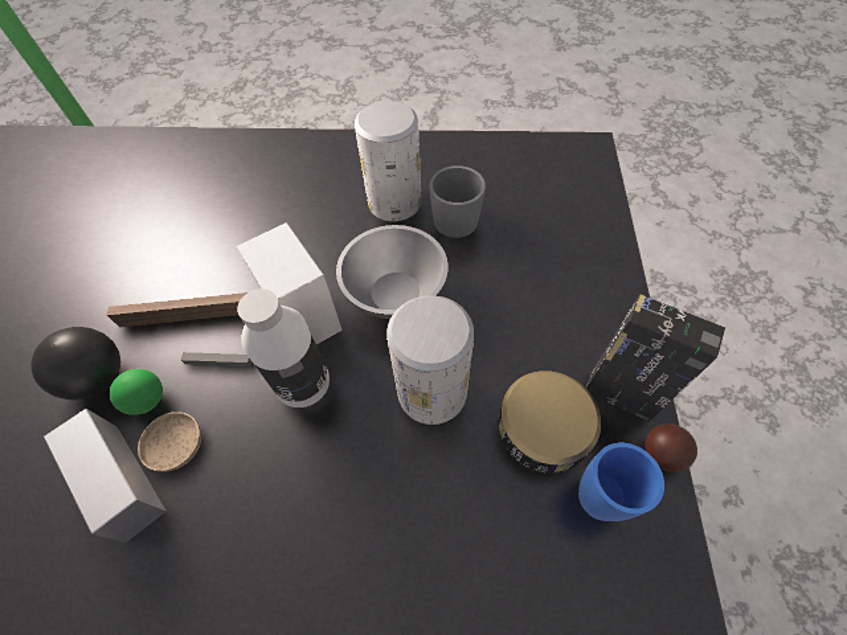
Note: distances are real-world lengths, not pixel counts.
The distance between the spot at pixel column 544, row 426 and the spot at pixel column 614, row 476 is 7.3 cm.
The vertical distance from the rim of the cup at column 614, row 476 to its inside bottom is 6.3 cm.
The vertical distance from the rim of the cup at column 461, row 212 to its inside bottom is 4.9 cm.
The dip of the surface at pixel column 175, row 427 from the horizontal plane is 0 degrees.
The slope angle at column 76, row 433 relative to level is 0 degrees.
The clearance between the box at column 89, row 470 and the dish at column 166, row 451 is 0.5 cm.
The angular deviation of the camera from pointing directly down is 32 degrees.
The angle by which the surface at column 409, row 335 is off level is 0 degrees.
